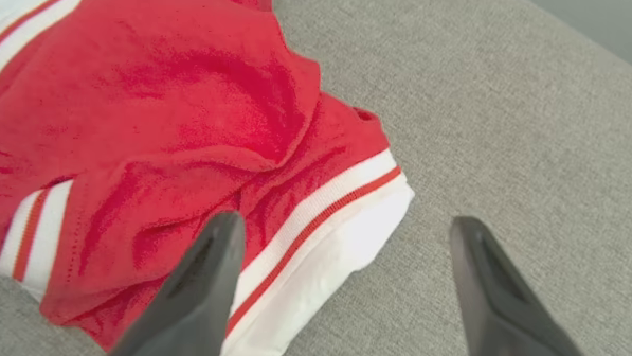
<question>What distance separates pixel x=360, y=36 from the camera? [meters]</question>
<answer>Somewhere near 0.283 m.</answer>
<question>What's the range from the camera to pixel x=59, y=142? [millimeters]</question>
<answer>It's 189 mm away.</answer>
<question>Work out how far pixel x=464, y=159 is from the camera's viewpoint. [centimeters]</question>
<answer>Roughly 26.1 cm.</answer>
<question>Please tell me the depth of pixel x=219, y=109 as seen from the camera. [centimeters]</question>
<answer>19.7 cm, roughly.</answer>
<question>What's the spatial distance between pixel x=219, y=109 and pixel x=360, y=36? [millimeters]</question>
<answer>Roughly 117 mm.</answer>
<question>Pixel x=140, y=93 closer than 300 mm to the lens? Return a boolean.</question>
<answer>True</answer>
